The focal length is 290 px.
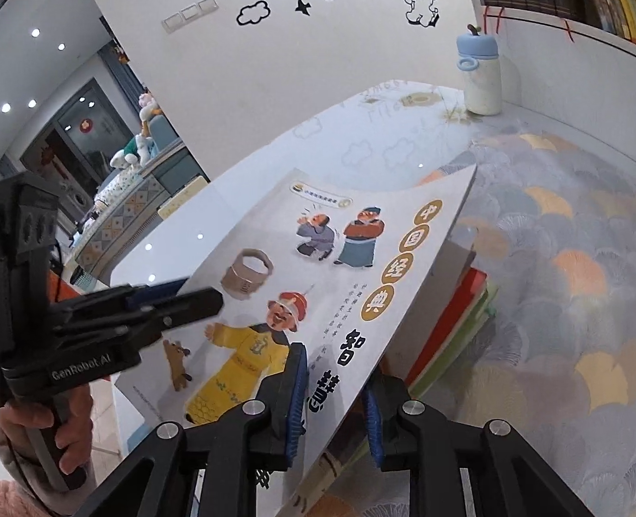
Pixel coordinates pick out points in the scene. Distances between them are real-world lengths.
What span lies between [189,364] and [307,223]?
12.6 centimetres

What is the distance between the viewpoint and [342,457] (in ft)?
0.351

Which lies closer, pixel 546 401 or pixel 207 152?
pixel 546 401

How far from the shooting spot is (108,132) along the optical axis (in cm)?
315.3

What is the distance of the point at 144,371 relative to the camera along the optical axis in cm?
15.8

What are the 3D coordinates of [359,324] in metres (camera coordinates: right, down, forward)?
(0.019, 0.030, 0.127)

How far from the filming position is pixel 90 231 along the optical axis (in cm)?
120.6

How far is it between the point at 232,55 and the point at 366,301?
1404 millimetres

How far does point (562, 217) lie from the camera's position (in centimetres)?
19.6

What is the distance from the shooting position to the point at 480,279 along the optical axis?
6.04 inches

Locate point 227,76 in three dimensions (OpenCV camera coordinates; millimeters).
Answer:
(-429, -866, 1095)

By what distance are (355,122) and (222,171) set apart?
3.549ft

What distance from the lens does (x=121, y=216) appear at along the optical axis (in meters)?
1.256

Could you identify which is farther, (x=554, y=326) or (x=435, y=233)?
(x=554, y=326)

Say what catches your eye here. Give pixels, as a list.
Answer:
- mat (579, 276)

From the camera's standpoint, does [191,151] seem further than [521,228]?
Yes

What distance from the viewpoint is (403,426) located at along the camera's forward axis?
0.069m

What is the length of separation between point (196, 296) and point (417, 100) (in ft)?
1.700
